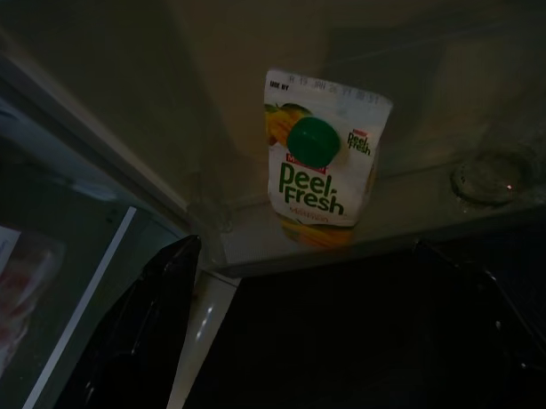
From the camera's point of view, which is nearer: the spot at x=352, y=137 or the spot at x=154, y=305?
A) the spot at x=352, y=137
B) the spot at x=154, y=305
Answer: B) the spot at x=154, y=305
Guess how far the spot at x=88, y=354 is from the lens.
A) 6.7 cm
B) 3.8 cm
C) 11.9 cm
Answer: A) 6.7 cm
does the spot at x=176, y=19 sit further than 33 cm away from the lens
A) No
B) Yes
Answer: A) No
